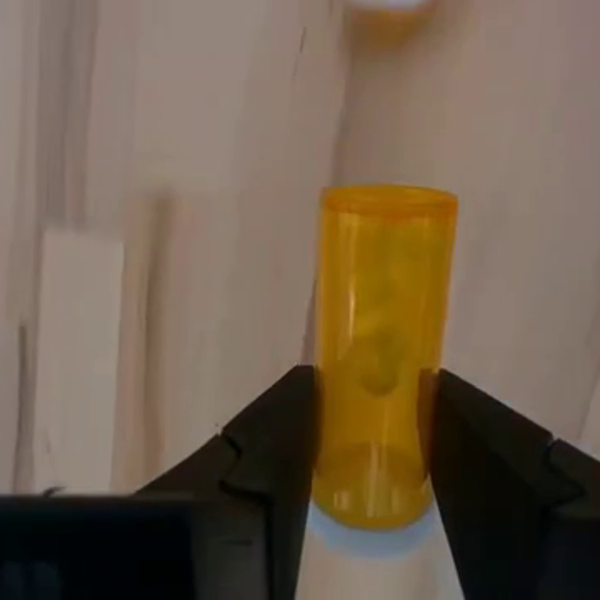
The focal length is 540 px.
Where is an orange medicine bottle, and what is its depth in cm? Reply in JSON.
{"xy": [385, 234], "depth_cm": 8.3}
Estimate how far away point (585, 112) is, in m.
0.23
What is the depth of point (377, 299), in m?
0.09
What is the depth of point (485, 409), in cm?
8.5
